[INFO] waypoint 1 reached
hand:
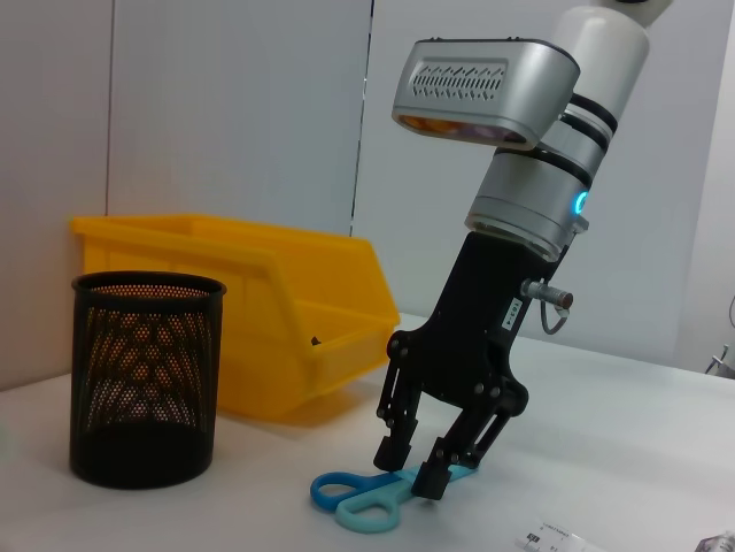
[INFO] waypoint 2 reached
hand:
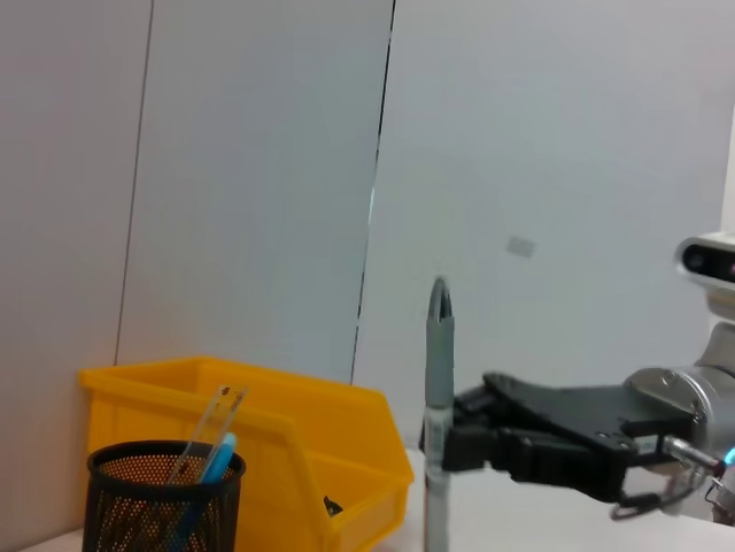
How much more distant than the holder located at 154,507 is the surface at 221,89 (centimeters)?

roughly 28.4 centimeters

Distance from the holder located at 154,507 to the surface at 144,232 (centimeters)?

roughly 27.4 centimeters

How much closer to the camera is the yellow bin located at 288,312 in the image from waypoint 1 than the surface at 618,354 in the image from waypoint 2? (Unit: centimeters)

33.7 centimeters

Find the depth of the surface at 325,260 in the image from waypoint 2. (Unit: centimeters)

roughly 82.5 centimeters

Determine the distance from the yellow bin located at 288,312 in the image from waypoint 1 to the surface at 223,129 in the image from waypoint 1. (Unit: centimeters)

roughly 28.5 centimeters

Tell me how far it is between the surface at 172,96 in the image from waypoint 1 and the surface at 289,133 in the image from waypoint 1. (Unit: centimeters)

roughly 18.5 centimeters

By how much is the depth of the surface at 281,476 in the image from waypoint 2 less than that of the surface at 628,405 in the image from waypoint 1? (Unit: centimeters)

16.7 centimeters

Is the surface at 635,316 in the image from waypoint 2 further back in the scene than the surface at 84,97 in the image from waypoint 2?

yes

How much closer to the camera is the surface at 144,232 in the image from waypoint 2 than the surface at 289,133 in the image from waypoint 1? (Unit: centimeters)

20.7 centimeters

